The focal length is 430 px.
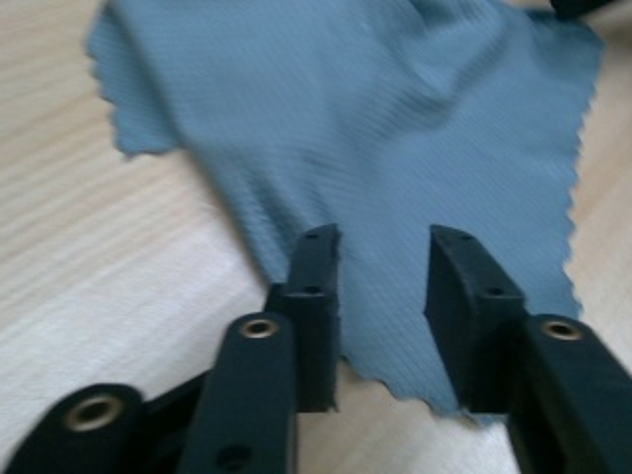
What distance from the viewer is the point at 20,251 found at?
14.1 cm

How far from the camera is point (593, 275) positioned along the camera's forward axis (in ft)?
0.521

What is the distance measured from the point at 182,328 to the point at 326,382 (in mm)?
70

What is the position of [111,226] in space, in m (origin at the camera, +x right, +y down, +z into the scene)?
(-0.069, -0.004, 0.149)

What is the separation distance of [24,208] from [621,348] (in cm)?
21.1

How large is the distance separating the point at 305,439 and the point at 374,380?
0.088 feet

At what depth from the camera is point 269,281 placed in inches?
5.66

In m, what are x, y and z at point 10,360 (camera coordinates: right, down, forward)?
(-0.085, 0.034, 0.124)

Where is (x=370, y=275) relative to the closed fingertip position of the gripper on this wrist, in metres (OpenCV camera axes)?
(0.002, 0.006, 0.036)

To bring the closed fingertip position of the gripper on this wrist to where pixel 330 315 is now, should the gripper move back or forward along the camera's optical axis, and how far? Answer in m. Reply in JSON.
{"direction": "back", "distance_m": 0.037}

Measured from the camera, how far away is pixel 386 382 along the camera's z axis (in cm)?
13.0

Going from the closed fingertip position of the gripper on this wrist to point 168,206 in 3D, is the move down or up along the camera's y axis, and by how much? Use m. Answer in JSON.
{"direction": "up", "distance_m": 0.018}

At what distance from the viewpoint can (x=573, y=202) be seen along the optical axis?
0.177 m

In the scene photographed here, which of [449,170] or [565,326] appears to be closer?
[565,326]

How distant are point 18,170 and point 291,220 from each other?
98 millimetres

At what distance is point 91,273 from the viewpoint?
0.139m

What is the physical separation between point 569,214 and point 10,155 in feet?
0.711

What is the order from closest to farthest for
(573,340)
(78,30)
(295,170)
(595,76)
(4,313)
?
1. (573,340)
2. (4,313)
3. (295,170)
4. (78,30)
5. (595,76)

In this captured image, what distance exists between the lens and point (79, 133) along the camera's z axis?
0.167m

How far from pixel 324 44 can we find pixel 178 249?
112 millimetres

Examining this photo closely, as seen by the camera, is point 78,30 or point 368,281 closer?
point 368,281

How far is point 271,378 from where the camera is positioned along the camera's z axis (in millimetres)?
60

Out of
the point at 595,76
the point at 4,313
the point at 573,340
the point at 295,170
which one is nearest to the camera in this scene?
the point at 573,340

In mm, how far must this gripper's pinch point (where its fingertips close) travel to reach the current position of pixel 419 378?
44

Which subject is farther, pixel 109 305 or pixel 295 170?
pixel 295 170

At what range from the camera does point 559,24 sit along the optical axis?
242 millimetres

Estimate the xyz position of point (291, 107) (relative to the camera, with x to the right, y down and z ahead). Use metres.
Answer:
(-0.010, -0.052, 0.172)
